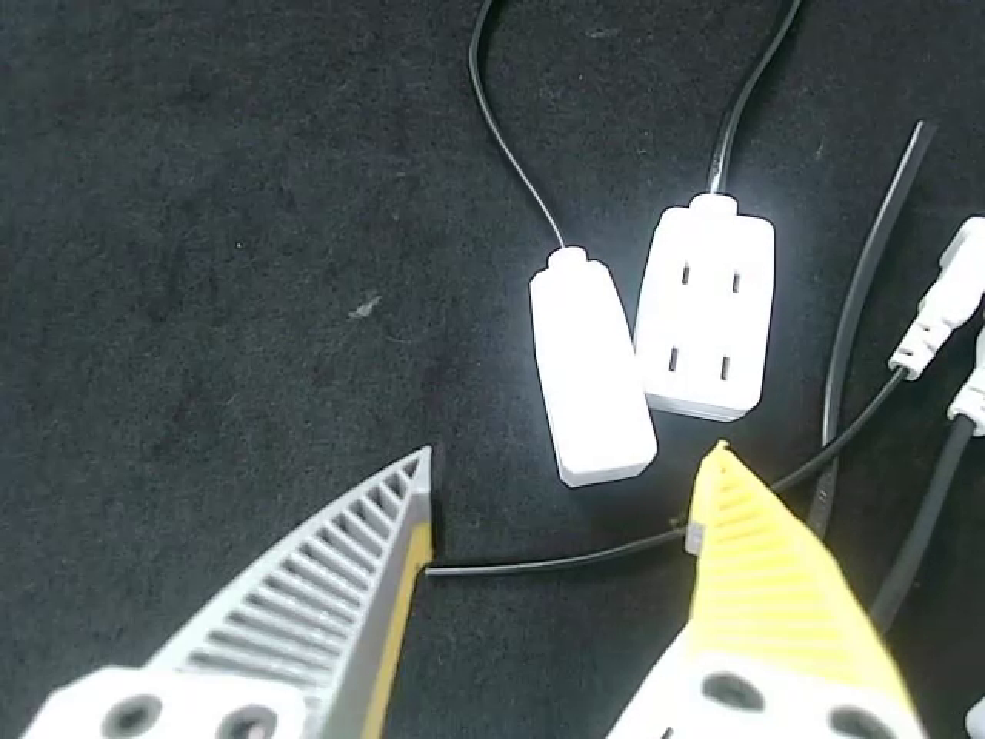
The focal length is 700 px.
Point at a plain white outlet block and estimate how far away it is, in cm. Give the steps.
Position in the image: (588, 376)
Edges: (562, 248), (612, 480)
Apparent size = √((612 − 562)² + (480 − 248)²) = 237 px
Actual size ≈ 5.4 cm
Distance = focal length × actual size / apparent size = 700 × 5.4 / 237 = 15.9 cm
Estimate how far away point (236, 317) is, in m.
0.186
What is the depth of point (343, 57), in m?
0.203
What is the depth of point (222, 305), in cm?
18.7
